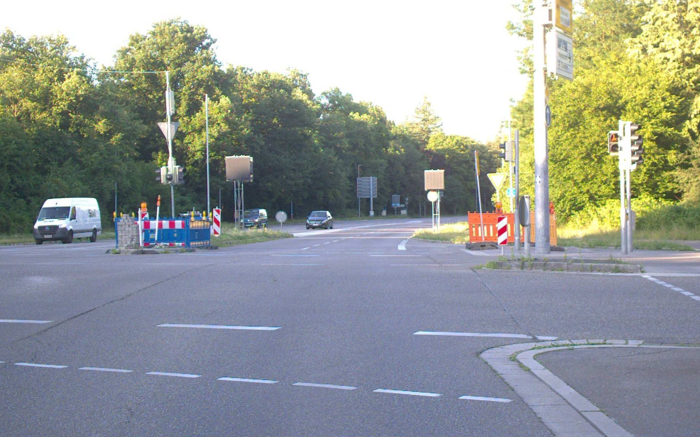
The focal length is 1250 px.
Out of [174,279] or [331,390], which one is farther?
[174,279]

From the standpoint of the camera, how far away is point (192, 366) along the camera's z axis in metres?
11.1

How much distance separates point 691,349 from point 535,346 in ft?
4.90

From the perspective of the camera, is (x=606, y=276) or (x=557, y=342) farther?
(x=606, y=276)

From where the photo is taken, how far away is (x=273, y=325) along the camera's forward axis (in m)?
14.4

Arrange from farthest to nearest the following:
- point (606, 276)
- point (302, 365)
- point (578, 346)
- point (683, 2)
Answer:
point (683, 2) → point (606, 276) → point (578, 346) → point (302, 365)

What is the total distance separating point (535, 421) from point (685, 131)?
54.0m

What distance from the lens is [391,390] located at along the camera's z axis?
9694mm

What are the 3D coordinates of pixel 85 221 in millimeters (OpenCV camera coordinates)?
(-14893, 139, 70728)

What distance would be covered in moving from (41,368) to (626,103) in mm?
53129

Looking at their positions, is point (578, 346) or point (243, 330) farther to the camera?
point (243, 330)

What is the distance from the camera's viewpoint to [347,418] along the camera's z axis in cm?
847

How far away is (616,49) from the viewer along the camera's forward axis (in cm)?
7784

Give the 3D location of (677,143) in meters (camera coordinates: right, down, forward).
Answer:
(16.43, -3.72, 63.01)

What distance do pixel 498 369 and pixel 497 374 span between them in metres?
0.35

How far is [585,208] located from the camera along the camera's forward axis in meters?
64.1

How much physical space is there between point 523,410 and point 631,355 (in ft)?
10.5

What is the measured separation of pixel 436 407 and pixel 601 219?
2018 inches

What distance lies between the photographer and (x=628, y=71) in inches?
2490

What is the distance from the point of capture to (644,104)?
60.5 metres

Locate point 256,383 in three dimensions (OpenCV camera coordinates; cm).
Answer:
(-74, 131, 998)

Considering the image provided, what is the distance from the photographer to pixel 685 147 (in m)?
62.4

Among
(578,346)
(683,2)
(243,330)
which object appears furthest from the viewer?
(683,2)
